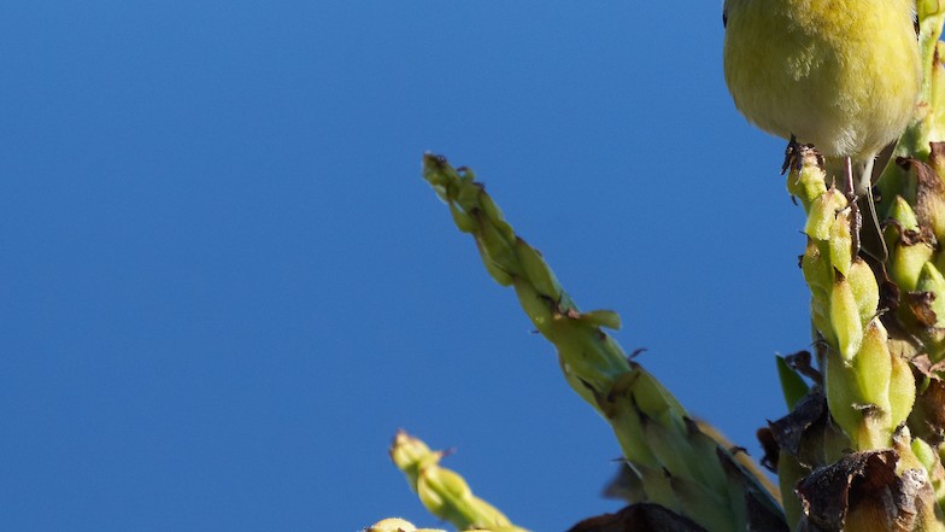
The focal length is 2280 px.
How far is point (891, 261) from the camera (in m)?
0.552
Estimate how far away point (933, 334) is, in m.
0.544
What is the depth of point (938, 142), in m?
0.575
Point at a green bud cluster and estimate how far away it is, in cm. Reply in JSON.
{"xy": [849, 319], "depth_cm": 50.2}
